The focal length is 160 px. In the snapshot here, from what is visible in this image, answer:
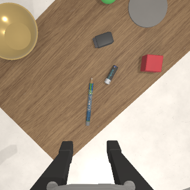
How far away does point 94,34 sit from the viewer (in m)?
0.41

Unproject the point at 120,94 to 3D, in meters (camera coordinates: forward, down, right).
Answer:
(0.429, 0.000, 0.067)

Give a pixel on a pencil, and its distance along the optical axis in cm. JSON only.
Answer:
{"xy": [89, 103], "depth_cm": 41.7}

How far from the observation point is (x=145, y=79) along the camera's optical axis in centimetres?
42.9

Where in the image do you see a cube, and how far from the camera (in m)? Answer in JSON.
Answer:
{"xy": [152, 63], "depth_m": 0.387}

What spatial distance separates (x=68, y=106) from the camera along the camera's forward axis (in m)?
0.42

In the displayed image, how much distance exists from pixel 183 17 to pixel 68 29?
292mm

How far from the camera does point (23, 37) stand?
1.305ft

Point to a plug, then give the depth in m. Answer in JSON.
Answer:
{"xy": [103, 39], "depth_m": 0.400}

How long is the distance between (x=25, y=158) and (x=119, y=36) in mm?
418

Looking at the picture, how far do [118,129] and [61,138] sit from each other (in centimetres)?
15.9

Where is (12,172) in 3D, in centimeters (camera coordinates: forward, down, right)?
(43.7, 22.2, -23.4)

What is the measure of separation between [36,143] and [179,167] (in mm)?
407

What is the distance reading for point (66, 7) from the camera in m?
0.40

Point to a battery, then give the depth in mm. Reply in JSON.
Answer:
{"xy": [111, 74], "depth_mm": 408}

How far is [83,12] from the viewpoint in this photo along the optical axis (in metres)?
0.40

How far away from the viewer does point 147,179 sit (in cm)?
45.9

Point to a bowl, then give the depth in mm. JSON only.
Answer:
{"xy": [10, 31], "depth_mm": 394}

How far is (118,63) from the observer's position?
0.42 metres

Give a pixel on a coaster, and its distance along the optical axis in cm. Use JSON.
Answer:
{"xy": [147, 8], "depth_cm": 40.7}
